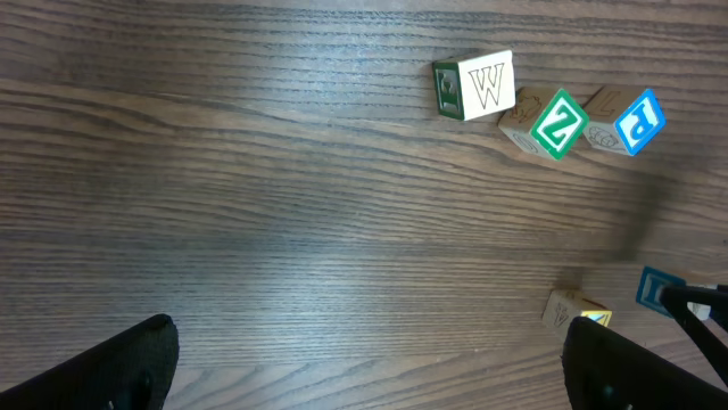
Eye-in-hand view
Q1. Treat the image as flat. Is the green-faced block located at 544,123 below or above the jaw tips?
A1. The green-faced block located at 544,123 appears above the jaw tips in the image.

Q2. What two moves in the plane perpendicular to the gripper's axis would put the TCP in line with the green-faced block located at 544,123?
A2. To center the green-faced block located at 544,123 on the tool axis, the gripper moves 9.9 centimetres right and 2.4 centimetres up.

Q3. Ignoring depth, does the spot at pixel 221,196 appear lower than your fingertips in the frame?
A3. No.

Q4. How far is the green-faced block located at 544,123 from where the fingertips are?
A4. Around 16.6 centimetres to the green-faced block located at 544,123.

